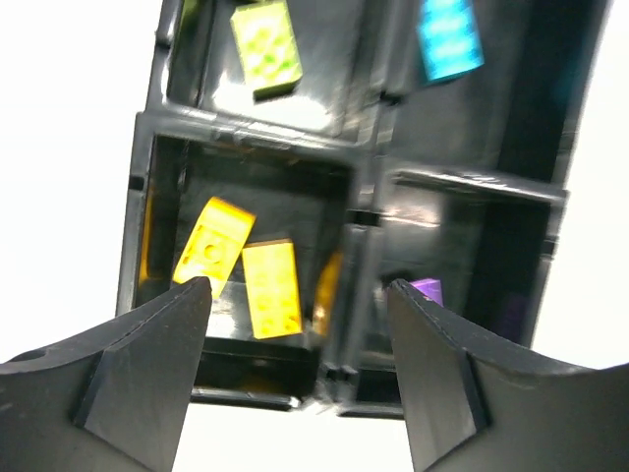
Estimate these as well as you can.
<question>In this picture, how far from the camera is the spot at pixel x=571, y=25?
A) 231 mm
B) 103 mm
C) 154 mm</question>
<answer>A)</answer>
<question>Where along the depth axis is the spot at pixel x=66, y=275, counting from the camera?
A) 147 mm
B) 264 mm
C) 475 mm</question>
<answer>B)</answer>
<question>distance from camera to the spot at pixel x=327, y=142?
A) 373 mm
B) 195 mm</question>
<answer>B)</answer>
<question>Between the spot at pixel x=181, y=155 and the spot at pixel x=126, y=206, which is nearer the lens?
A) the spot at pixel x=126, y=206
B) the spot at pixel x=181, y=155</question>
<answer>A)</answer>
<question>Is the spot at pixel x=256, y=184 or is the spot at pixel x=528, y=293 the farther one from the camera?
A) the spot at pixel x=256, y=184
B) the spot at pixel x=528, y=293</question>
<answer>A)</answer>
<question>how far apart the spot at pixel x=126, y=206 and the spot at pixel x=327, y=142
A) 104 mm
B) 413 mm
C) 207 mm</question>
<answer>A)</answer>
